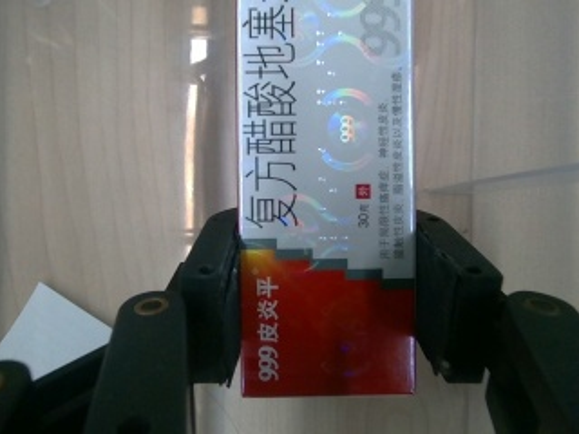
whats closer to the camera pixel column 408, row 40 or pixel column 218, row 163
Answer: Pixel column 408, row 40
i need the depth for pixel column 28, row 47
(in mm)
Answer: 131 millimeters
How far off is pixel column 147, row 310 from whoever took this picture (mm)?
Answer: 69 millimeters
